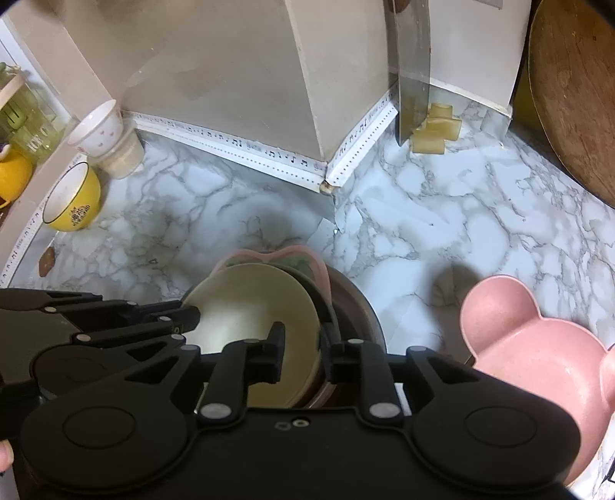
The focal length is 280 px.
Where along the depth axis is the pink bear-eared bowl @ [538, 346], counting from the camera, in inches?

6.9 in

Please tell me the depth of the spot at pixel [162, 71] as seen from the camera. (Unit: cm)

25.1 cm

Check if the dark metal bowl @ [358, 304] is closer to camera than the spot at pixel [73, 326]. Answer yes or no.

no

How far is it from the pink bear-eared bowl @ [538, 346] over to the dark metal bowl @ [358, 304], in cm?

17.0 cm

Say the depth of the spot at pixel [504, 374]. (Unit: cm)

18.4 cm

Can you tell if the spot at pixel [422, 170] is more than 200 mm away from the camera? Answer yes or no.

yes

